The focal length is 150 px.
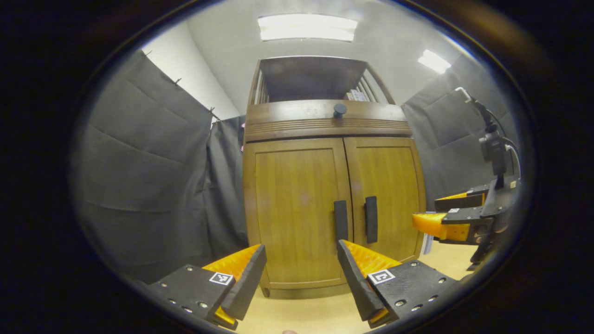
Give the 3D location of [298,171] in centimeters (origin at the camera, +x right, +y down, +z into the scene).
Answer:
(0.4, 0.5, 36.1)

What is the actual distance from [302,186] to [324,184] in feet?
0.170

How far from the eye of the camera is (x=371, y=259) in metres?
0.086

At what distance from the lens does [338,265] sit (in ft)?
1.013

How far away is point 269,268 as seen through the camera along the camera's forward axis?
307 millimetres

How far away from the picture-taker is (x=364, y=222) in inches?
12.97

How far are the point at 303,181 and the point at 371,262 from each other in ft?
0.922

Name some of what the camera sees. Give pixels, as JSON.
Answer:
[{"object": "ceiling lights", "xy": [307, 28]}]

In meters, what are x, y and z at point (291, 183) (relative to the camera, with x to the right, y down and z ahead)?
(-0.014, 0.039, 0.354)

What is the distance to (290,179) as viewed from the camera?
1.169ft

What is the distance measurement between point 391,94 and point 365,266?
70.4cm

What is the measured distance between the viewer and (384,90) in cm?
50.8

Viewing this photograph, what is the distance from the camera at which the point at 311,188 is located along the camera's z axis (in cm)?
35.2

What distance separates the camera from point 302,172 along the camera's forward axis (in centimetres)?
36.0
